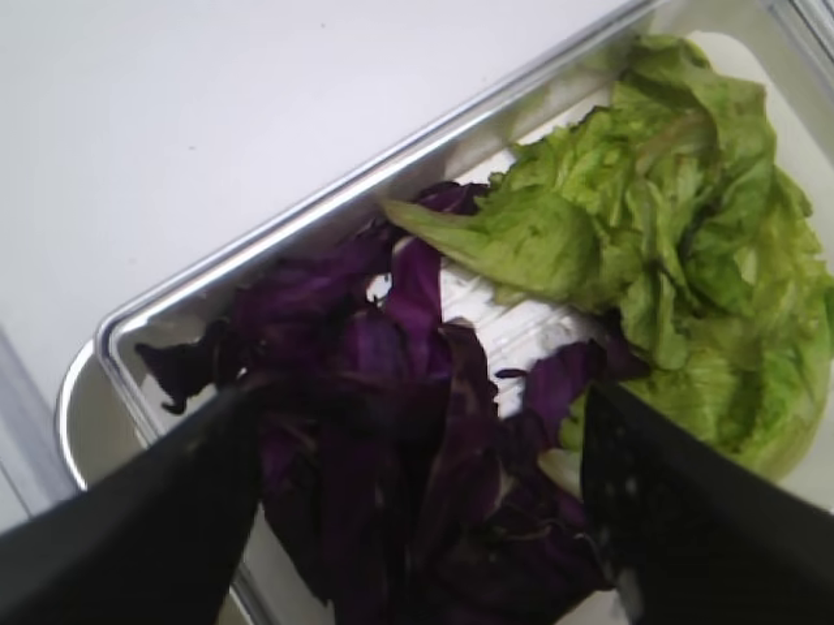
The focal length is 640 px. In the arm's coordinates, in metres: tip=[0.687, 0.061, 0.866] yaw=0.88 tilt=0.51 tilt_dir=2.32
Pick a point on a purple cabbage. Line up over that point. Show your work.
Purple cabbage: pixel (391, 430)
Where the gripper would land: (409, 414)
Error right in the image ≈ -0.005 m
Error up in the image ≈ -0.004 m
Image right, in the arm's axes = (cos(yaw), sin(yaw)) = (cos(0.88), sin(0.88)) = (0.637, 0.771)
Image up, in the arm's axes = (-sin(yaw), cos(yaw)) = (-0.771, 0.637)
Move = error right · image right + error up · image up = -0.005 · (0.637, 0.771) + (-0.004) · (-0.771, 0.637) = (0.000, -0.006) m
New position = tip + move = (0.687, 0.061) + (0.000, -0.006) = (0.687, 0.055) m
Distance to move = √(0.000² + (-0.006)²) = 0.006 m
Lined up to begin with (within 0.02 m)? 0.006 < 0.02, so yes
